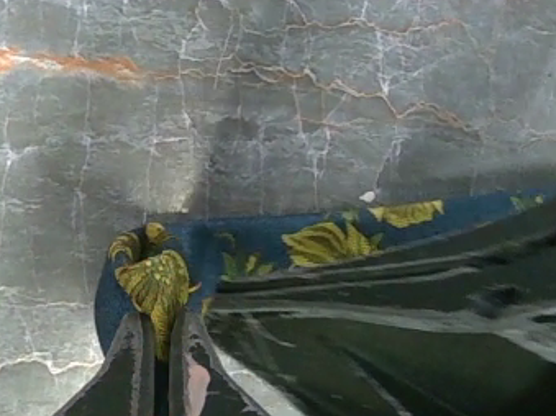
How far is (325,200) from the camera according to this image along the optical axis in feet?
0.722

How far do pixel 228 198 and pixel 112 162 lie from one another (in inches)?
1.42

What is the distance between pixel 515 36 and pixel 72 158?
0.143 metres

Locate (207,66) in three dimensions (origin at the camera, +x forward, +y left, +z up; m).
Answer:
(0.199, 0.020, 0.039)

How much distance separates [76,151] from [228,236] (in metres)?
0.048

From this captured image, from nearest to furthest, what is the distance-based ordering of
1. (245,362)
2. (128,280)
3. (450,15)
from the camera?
1. (128,280)
2. (245,362)
3. (450,15)

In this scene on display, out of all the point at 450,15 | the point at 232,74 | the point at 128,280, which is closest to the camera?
the point at 128,280

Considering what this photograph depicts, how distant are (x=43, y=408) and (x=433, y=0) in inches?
6.59

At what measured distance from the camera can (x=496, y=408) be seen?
153mm

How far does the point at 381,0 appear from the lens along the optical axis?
21.6 centimetres

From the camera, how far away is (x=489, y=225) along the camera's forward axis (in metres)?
0.158

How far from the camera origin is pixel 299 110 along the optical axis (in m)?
0.212

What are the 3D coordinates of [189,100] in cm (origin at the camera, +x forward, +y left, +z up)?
(19.9, 2.5, 3.0)

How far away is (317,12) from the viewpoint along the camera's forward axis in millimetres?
209

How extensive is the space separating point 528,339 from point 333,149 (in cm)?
10.1

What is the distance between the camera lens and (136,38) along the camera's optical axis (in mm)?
191

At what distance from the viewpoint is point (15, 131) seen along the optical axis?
0.182 metres

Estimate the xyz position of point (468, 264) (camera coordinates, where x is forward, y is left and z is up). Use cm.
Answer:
(15.0, -3.8, -1.2)

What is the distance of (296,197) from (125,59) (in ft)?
0.213

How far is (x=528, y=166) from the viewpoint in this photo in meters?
0.247

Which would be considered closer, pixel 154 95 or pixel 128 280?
pixel 128 280

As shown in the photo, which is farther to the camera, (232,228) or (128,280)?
(232,228)

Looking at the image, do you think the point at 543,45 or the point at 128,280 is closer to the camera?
the point at 128,280
